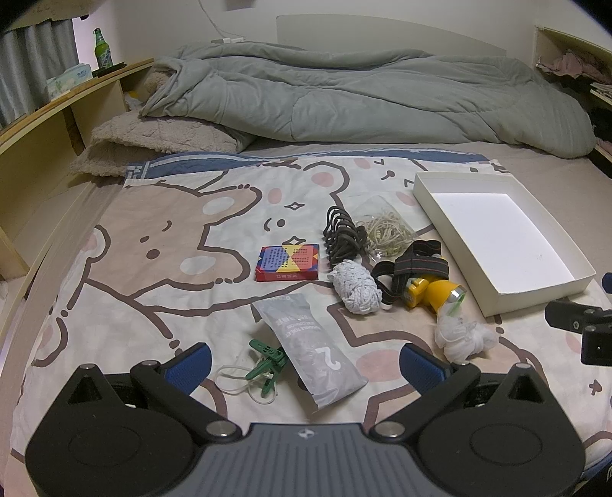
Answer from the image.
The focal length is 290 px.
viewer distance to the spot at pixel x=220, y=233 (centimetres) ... 47.9
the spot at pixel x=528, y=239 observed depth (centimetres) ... 43.0
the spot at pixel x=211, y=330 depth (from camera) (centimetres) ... 34.4
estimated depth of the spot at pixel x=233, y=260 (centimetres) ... 42.7
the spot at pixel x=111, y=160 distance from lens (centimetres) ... 59.8
